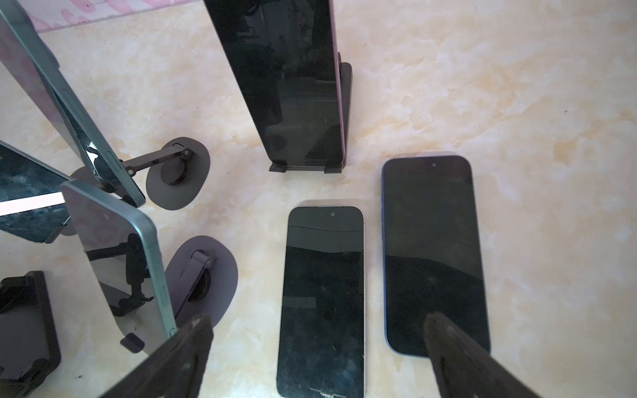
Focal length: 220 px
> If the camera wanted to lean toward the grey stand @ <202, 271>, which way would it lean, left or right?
left
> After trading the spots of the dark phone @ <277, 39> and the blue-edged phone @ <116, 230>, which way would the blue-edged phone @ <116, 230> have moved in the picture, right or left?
right
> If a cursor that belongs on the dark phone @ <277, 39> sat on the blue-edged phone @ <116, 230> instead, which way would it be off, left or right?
left
